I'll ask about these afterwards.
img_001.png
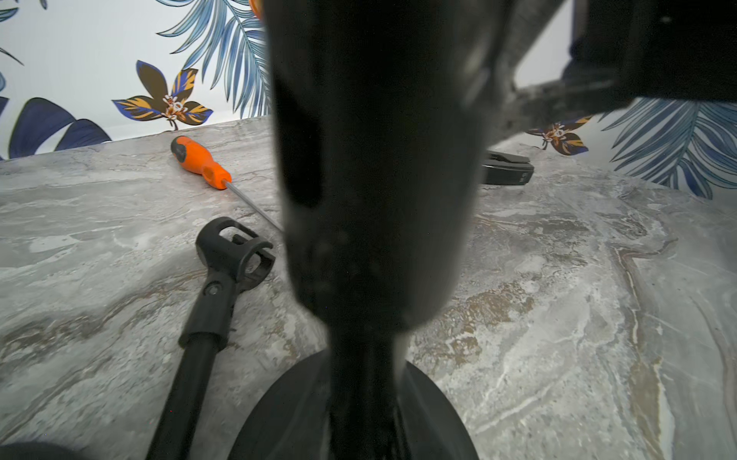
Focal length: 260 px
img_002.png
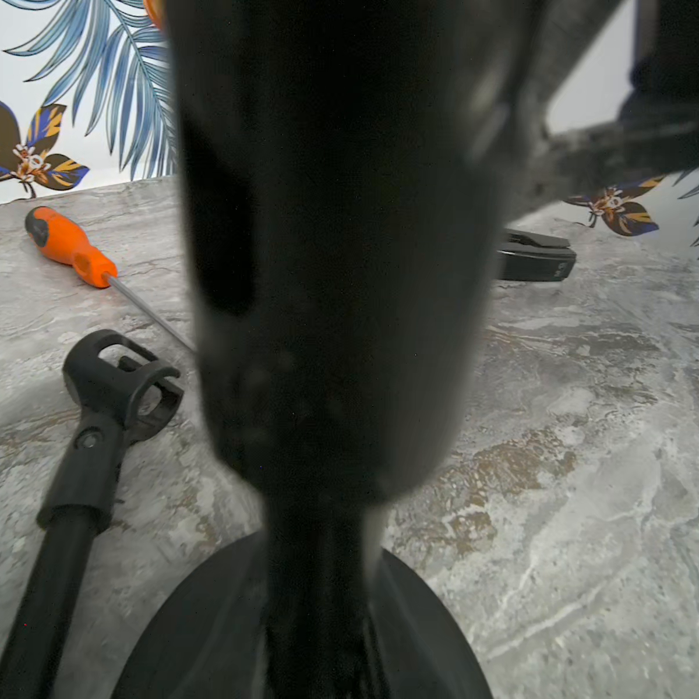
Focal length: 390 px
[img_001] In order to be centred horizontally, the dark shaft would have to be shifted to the right.
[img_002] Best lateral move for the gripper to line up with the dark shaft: left.
